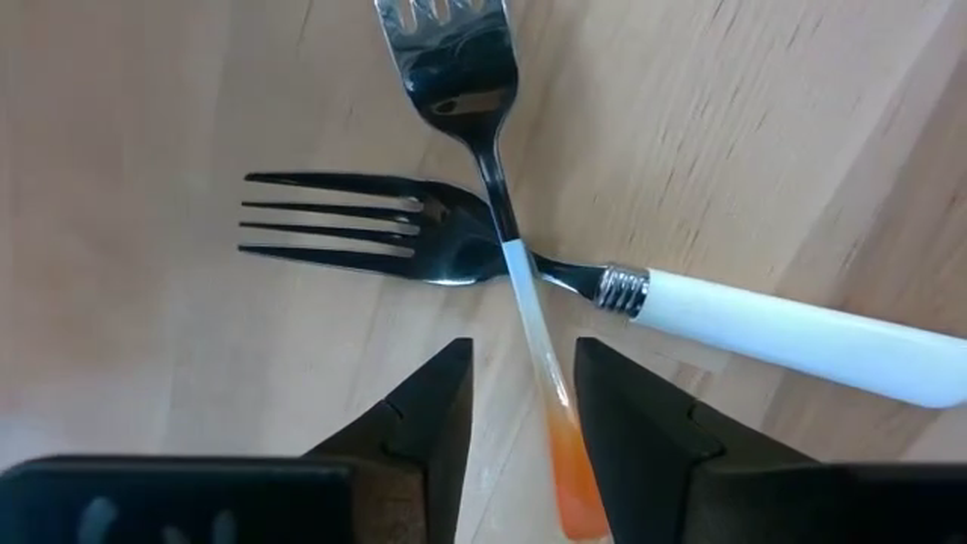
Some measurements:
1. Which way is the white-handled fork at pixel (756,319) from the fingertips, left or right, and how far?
Approximately 5.3 centimetres to the right.
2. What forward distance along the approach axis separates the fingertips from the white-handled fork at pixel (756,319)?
Approx. 0.7 centimetres.
